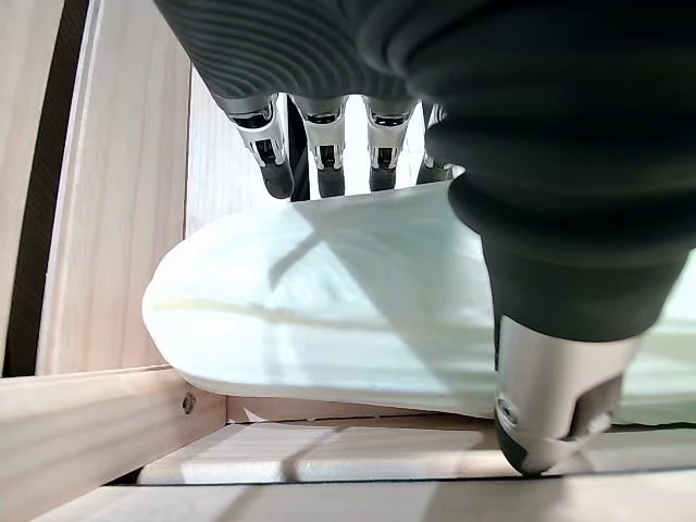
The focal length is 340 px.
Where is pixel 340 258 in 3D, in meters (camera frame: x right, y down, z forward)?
(-0.005, -0.009, 0.123)

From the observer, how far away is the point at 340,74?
2.86 inches

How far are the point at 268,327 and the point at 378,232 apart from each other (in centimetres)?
5.2

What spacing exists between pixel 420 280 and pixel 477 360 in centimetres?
3.1

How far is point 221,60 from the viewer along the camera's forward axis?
76mm

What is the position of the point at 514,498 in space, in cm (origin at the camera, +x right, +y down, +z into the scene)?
(3.4, 4.6, 7.3)

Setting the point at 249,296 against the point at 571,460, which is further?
the point at 249,296

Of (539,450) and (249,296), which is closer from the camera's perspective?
(539,450)

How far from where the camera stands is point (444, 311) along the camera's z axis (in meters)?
0.11

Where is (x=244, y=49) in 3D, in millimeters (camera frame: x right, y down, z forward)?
(-23, -48, 70)

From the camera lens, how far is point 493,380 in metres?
0.10

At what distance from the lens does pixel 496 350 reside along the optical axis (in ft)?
0.26

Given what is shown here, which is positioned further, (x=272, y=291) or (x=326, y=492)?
(x=272, y=291)

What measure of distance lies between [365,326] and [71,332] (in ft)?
0.32

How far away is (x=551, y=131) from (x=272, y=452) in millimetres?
98

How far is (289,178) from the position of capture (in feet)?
0.49

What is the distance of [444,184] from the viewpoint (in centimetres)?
12.3

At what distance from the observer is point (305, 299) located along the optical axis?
12.0 centimetres

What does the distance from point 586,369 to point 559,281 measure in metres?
0.02

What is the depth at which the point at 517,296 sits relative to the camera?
6.2 centimetres

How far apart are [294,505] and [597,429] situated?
2.57 inches
